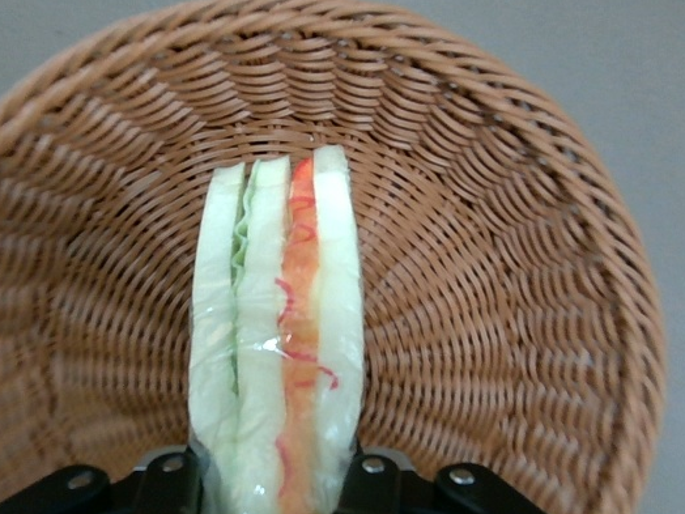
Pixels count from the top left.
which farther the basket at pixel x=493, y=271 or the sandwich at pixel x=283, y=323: basket
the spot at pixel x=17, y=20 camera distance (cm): 22.0
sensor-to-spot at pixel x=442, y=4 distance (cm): 23.5
